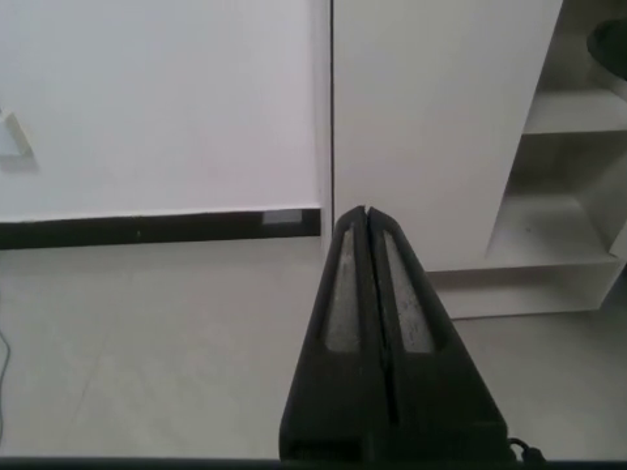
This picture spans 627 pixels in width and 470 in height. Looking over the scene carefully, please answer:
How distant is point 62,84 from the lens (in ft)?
2.131

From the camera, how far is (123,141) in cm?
70.8

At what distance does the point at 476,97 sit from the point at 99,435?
628 mm

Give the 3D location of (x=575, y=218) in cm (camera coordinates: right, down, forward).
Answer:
(42.0, -2.6, 66.3)

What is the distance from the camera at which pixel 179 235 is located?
0.814 metres

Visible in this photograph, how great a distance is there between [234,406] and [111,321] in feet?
0.856

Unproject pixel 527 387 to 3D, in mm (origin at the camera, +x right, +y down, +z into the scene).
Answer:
(312, 222, 603)

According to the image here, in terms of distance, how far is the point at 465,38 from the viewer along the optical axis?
1.345 ft

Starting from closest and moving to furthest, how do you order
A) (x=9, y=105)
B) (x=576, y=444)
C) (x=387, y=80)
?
(x=387, y=80), (x=576, y=444), (x=9, y=105)

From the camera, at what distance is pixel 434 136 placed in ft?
1.551

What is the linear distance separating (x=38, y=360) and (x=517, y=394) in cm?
71.1

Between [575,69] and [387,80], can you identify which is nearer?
[387,80]

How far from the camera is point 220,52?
2.078 ft

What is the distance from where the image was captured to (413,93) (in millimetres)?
441

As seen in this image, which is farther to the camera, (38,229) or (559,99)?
(38,229)

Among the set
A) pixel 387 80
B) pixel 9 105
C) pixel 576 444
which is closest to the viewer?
pixel 387 80

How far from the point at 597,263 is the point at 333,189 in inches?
16.25

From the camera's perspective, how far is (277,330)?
2.233 feet

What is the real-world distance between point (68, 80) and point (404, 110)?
51.0 cm

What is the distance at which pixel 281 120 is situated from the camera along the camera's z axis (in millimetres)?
698

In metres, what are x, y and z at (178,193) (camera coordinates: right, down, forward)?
(-0.242, -0.074, 0.772)

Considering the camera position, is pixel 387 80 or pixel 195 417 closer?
pixel 387 80

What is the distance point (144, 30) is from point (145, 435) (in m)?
0.558
